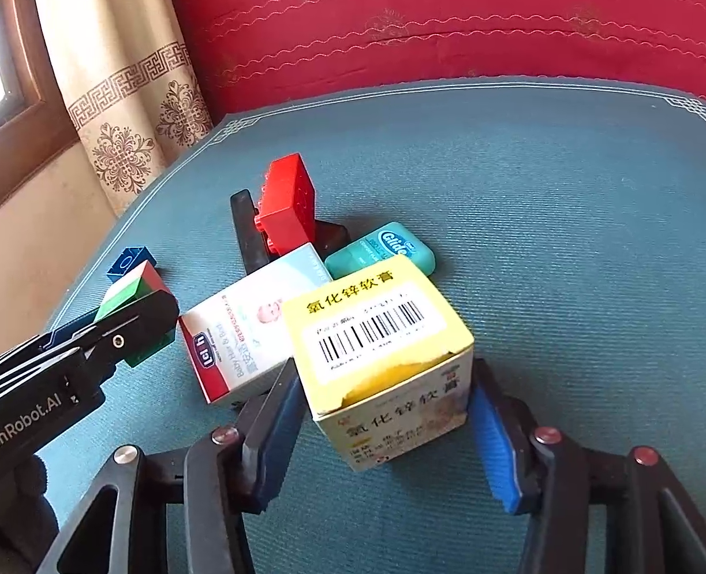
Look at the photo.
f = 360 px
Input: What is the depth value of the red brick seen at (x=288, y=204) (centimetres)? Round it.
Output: Around 17 centimetres
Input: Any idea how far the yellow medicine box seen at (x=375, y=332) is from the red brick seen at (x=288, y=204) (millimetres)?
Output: Around 97 millimetres
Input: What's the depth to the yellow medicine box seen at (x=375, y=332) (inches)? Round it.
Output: Around 4 inches
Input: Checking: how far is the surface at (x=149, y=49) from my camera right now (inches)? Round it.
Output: Around 17 inches
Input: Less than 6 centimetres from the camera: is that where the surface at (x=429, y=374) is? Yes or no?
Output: No
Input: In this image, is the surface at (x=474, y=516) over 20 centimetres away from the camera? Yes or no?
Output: No
